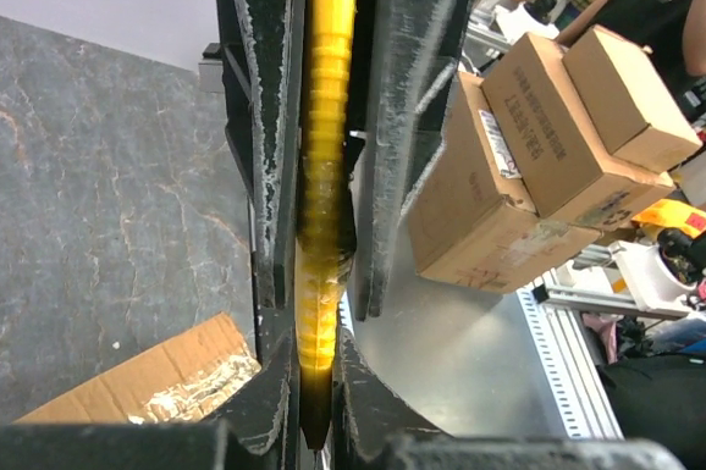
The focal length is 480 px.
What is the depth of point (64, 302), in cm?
48.9
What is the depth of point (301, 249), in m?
0.103
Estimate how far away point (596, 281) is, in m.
0.911
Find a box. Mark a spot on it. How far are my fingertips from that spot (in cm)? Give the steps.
Where the fingertips would meet: at (316, 338), depth: about 14.9 cm
Box: at (639, 121), depth: about 52.0 cm
Forward = object depth - fingertip depth = 52.0 - 14.9 = 37.1 cm
Right of the fingertips: about 35.0 cm
Down from the fingertips: about -19.2 cm
Distance = sqrt(forward^2 + right^2 + down^2) = sqrt(37.1^2 + 35.0^2 + (-19.2)^2) = 54.5 cm
